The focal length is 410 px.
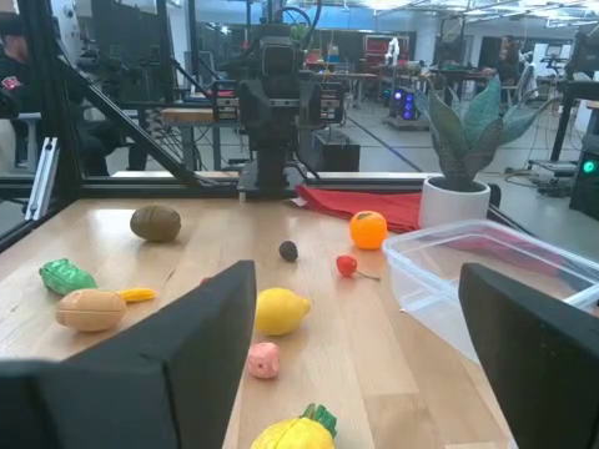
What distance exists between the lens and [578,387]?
6.3 cm

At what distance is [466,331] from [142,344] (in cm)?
33.6

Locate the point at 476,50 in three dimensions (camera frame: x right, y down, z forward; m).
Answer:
(1.847, -1.819, 4.116)

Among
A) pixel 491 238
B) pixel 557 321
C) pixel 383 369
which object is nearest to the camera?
pixel 557 321

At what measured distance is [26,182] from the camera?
2.453 feet

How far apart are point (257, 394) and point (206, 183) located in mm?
501

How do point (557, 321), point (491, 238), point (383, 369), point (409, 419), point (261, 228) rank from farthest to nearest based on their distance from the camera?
1. point (261, 228)
2. point (491, 238)
3. point (383, 369)
4. point (409, 419)
5. point (557, 321)

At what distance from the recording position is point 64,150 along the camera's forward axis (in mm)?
709

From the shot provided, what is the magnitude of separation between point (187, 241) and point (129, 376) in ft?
1.804

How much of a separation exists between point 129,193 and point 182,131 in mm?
1404

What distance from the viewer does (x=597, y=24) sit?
3253 millimetres

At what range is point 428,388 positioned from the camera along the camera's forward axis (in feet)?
1.061

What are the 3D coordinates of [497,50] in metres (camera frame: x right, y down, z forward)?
(2.029, -1.784, 4.024)

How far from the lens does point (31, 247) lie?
557 millimetres

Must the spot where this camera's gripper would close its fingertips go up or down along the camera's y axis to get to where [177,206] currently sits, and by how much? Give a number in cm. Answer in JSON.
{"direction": "up", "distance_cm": 4.9}

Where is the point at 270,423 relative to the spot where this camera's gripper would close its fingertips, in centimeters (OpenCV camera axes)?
(-3.7, 12.6, 18.5)

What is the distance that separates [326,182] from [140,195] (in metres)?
0.345

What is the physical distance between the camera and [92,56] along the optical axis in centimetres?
193.1

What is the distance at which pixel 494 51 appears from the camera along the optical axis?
159.35 inches

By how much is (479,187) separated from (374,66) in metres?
3.972

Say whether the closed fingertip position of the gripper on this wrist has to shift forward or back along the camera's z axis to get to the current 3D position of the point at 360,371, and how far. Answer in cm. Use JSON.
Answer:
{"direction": "forward", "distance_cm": 23.5}

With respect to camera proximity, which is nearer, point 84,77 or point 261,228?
point 261,228

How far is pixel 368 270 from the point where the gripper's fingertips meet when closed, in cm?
40.8

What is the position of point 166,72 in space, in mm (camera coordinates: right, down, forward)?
(-712, -816, 2205)

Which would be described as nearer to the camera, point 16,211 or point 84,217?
point 84,217

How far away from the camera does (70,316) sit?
1.210ft

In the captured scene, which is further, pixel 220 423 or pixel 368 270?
pixel 368 270
